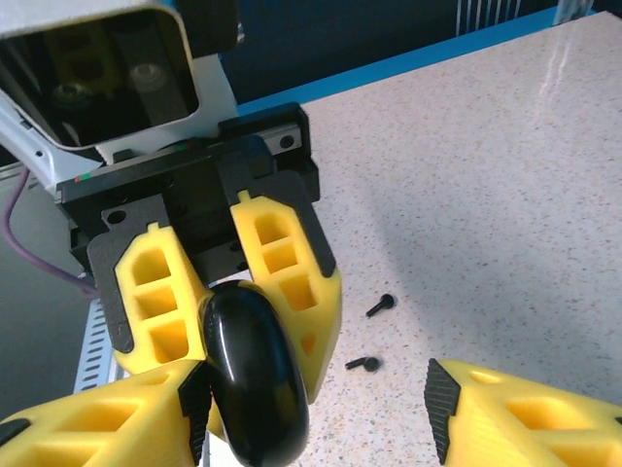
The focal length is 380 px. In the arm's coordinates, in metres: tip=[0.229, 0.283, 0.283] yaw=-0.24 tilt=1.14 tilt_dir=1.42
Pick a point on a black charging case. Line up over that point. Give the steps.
Black charging case: at (255, 374)
Where the gripper would land: (318, 378)
Error right in the picture ≈ -0.012 m
Error up in the picture ≈ -0.002 m
Picture right, in the arm's axes = (cos(yaw), sin(yaw)) = (cos(-0.24), sin(-0.24)) = (0.971, -0.238)
Picture up, in the arm's axes = (-sin(yaw), cos(yaw)) = (0.238, 0.971)
Move = error right · picture right + error up · picture up = -0.012 · (0.971, -0.238) + (-0.002) · (0.238, 0.971) = (-0.012, 0.001) m
Goal = tip + move = (0.229, 0.283) + (-0.012, 0.001) = (0.217, 0.284) m
Length of the move = √((-0.012)² + 0.001²) = 0.012 m
Lined up before the move (within 0.02 m)? 0.012 < 0.02, so yes
